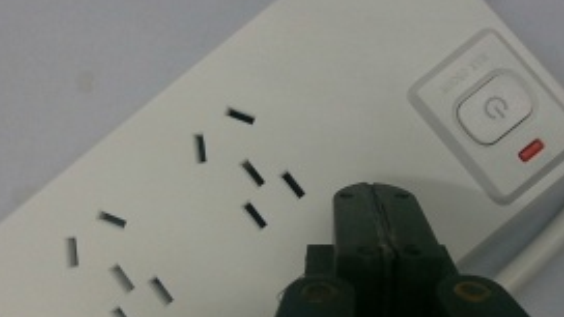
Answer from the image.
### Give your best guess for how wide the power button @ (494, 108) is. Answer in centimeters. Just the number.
1.8

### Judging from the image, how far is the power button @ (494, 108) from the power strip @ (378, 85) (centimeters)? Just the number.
3.0

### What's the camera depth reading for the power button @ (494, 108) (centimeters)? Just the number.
11.3

